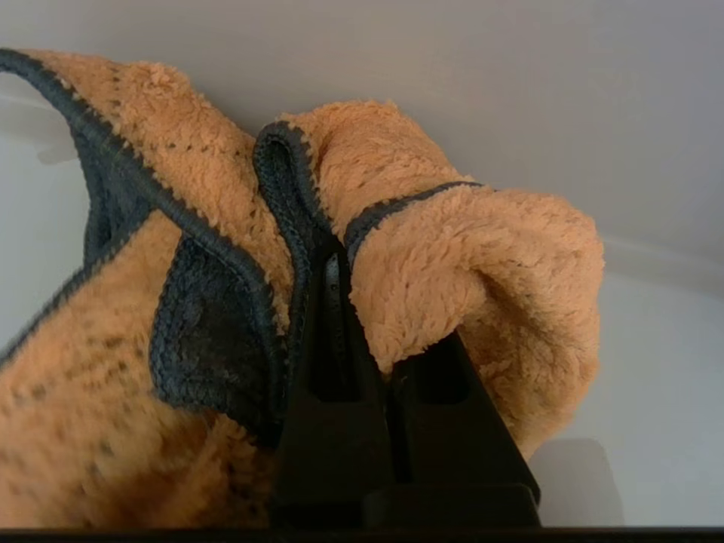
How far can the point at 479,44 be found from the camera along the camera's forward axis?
14.5 cm

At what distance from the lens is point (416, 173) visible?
0.392 feet

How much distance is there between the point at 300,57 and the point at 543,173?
0.09 m

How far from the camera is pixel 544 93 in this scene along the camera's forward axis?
0.514ft

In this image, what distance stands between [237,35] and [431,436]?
4.90 inches

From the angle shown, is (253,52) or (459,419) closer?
(459,419)

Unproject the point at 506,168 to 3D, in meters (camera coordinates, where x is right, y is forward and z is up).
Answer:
(0.048, 0.171, 0.035)

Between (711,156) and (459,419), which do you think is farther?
(711,156)

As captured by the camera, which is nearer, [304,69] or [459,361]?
[459,361]

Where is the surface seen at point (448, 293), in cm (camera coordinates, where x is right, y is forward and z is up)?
(1.6, 9.7, -0.4)

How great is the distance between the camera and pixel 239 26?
0.14 m

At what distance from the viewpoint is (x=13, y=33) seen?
13.7cm

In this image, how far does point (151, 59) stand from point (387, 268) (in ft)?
0.35

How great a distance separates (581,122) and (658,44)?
0.091 feet

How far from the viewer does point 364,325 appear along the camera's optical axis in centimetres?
9.8

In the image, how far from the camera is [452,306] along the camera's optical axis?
3.81 inches

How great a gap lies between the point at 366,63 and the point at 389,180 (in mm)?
52

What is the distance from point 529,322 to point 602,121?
9.2 cm

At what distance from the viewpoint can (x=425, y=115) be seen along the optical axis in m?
0.16

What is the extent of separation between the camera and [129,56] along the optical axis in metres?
0.14

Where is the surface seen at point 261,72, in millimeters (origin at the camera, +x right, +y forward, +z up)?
(-31, 149, 61)
